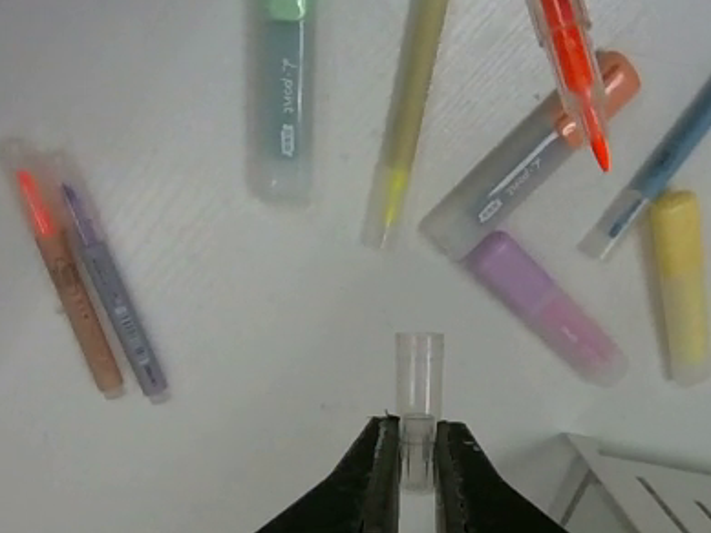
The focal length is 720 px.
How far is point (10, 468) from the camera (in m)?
0.337
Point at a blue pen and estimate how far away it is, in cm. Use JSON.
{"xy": [669, 154], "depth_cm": 34.8}
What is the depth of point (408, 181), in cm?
32.4
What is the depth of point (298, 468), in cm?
37.9
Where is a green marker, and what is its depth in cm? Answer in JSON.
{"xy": [282, 44], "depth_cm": 28.0}
